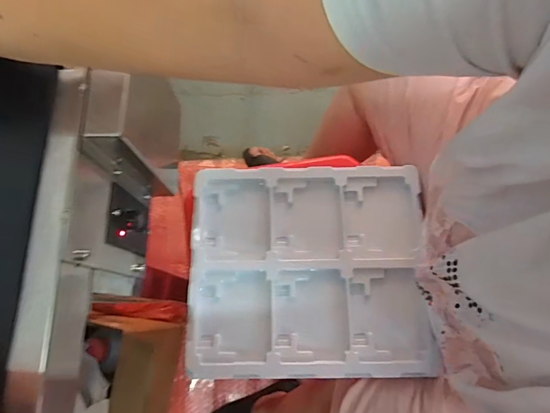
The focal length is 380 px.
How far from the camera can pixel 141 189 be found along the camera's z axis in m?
0.437

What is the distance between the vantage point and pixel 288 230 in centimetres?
53.5

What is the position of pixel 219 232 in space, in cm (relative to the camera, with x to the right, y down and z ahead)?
(-7.8, 3.6, 53.2)

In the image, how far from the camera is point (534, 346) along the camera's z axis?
0.190 m

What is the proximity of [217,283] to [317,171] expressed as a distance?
8.21 inches

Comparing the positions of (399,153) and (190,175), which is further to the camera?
(190,175)

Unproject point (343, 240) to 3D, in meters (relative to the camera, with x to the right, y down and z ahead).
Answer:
(0.095, 0.047, 0.526)

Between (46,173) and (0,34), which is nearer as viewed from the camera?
(0,34)

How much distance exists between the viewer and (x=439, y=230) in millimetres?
299

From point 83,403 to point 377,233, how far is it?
578mm

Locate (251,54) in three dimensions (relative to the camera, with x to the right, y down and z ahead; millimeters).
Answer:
(-14, -91, 228)

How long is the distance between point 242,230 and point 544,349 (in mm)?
393

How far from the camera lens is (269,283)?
51.2cm

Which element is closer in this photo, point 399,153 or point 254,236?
point 254,236

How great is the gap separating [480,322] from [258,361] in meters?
0.315

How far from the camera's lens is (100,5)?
0.703 feet

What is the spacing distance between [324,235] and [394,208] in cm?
10.9

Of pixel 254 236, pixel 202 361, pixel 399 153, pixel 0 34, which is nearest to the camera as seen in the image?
pixel 0 34

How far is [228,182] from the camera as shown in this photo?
1.789 feet

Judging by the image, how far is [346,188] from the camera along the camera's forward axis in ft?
1.784

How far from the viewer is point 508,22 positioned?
0.154 metres

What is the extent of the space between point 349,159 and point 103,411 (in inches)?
22.87

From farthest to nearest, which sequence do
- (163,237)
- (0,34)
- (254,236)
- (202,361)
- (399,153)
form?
(163,237)
(399,153)
(254,236)
(202,361)
(0,34)
